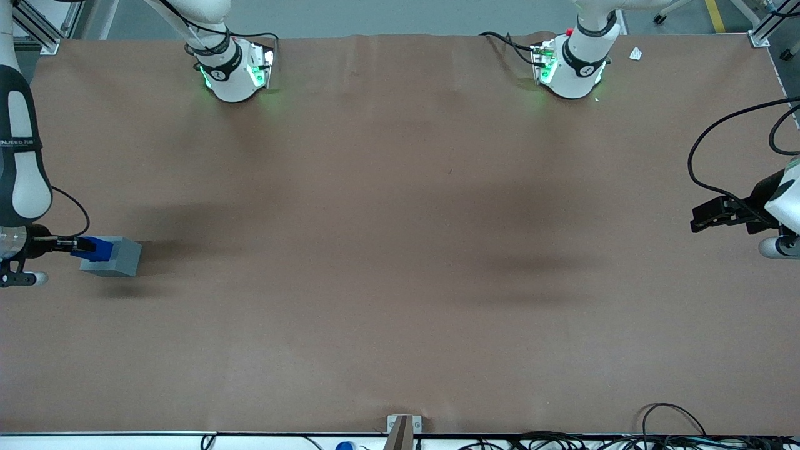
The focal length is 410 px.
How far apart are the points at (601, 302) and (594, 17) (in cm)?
70.8
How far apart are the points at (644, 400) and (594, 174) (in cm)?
60.3
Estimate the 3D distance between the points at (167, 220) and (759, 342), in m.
1.572
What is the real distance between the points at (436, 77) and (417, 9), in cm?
145.5
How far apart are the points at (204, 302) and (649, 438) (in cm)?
112.4
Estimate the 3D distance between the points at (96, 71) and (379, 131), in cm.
96.4
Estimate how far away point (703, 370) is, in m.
0.995
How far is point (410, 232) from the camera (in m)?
1.133
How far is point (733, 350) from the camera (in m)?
1.006
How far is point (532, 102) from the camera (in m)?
1.277
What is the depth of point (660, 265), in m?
1.090
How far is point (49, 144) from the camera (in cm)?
125.1
